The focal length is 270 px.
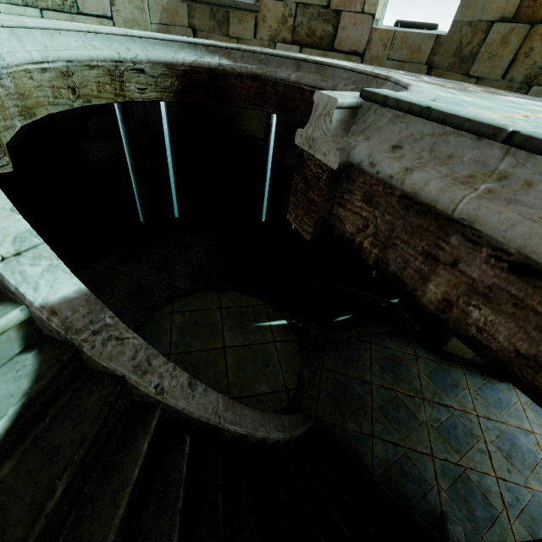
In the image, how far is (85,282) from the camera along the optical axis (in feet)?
20.1

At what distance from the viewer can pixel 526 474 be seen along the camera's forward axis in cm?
423

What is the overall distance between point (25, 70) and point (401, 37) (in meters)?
5.58

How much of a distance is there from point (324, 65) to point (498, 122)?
10.1 ft

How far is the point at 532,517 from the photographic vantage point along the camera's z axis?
383cm

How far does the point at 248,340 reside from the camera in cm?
547

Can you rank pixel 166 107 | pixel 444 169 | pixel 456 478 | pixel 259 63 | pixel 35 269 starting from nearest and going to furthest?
pixel 444 169
pixel 35 269
pixel 259 63
pixel 456 478
pixel 166 107

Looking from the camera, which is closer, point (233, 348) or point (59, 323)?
point (59, 323)

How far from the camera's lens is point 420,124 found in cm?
100

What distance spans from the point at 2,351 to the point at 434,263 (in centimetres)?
214

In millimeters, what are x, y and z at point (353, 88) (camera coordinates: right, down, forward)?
(899, -1987, 2951)

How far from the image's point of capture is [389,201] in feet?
3.72

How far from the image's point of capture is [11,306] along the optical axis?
4.74 feet

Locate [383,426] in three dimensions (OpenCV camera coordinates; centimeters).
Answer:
(187, 259, 452)

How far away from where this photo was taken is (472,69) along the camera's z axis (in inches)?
167

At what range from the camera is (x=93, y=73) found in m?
2.94

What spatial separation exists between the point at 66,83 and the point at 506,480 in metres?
7.73

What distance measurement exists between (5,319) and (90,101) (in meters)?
2.77

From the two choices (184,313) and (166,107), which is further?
(166,107)

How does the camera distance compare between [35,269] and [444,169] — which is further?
[35,269]

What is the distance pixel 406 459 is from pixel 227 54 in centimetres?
637

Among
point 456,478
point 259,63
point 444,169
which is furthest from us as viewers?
point 456,478

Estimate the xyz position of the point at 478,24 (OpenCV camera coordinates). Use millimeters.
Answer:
(3078, -3654, 4012)
